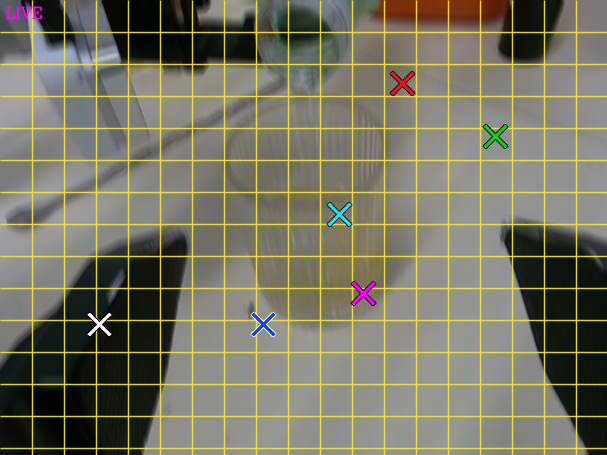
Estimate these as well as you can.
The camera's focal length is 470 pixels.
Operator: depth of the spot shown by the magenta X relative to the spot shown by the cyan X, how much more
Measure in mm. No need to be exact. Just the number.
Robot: 56
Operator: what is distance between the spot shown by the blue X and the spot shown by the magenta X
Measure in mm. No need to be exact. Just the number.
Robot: 54
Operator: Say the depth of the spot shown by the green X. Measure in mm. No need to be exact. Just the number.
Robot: 314
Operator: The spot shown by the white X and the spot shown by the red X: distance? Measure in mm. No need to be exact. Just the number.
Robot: 339
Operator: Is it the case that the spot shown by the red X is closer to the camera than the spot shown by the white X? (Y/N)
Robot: N.
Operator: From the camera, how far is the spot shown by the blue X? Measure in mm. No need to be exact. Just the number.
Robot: 241
